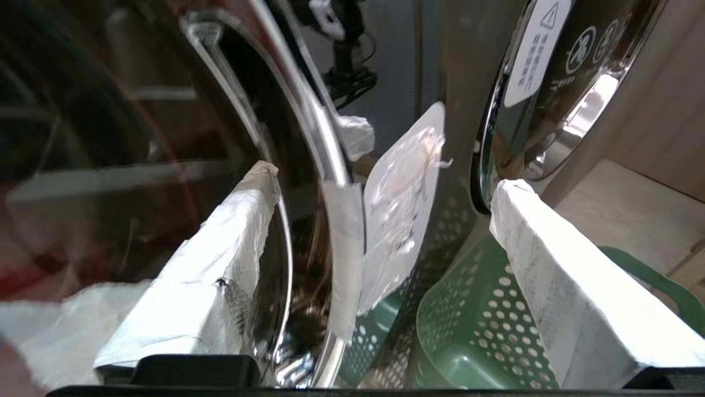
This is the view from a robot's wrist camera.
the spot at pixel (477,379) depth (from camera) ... 66 cm
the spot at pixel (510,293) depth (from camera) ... 56 cm
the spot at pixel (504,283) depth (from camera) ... 56 cm
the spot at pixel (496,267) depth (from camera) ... 56 cm
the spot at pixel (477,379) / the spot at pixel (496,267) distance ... 25 cm
